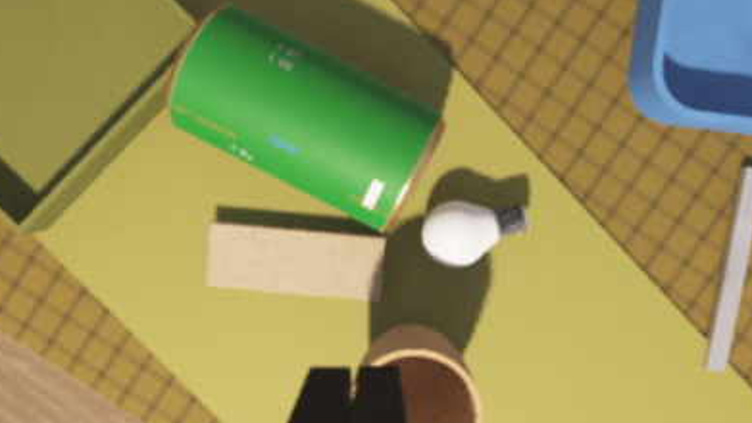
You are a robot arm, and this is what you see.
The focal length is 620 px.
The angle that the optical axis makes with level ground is 85°.
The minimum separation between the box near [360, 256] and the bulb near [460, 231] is 2.0 cm.
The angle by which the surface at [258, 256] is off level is 0°.
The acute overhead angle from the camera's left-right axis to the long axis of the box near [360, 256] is 5°.
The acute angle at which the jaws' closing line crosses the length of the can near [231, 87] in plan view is 28°.
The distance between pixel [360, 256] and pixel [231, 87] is 11.3 cm.
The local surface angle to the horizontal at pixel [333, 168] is 26°.
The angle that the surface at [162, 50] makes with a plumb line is 90°.
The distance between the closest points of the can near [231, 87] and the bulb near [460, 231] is 1.4 cm.
